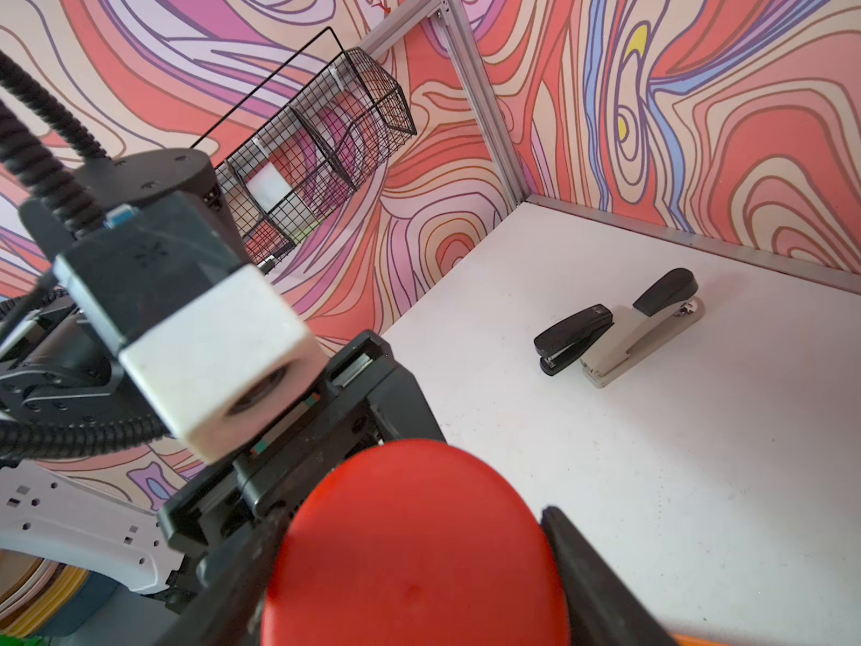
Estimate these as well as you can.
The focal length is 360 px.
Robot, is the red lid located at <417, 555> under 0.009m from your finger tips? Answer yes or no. No.
